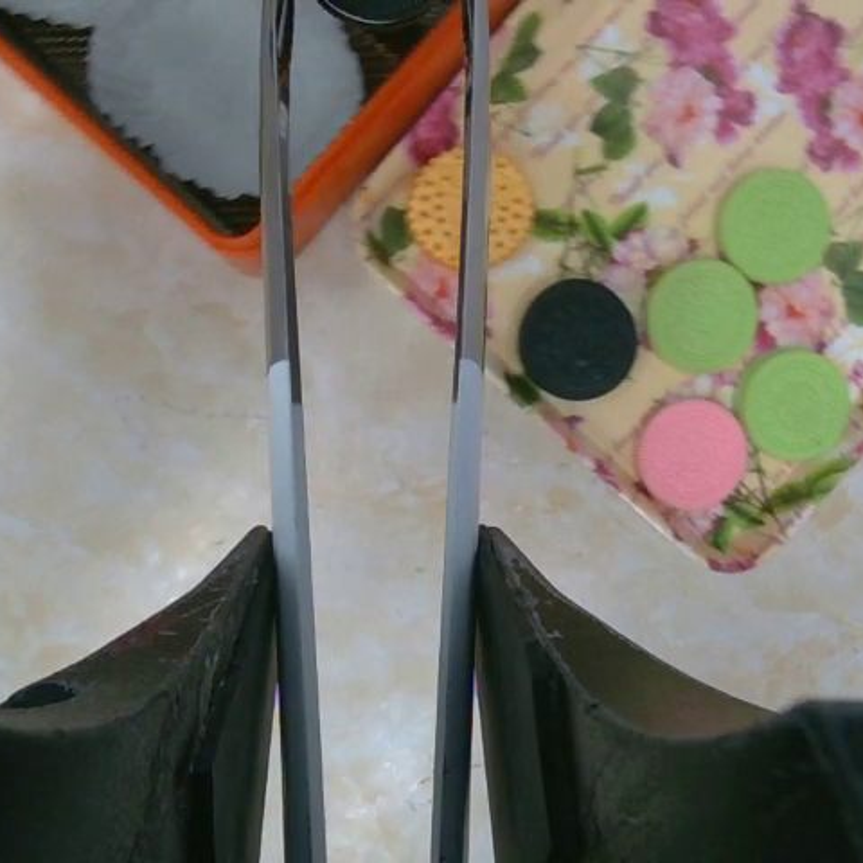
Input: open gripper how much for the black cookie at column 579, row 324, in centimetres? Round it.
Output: 5
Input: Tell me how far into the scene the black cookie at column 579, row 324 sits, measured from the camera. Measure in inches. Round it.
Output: 12
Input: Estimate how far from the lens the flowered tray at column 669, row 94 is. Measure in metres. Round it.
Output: 0.30
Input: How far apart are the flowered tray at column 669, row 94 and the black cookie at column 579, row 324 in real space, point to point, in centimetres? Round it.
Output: 10
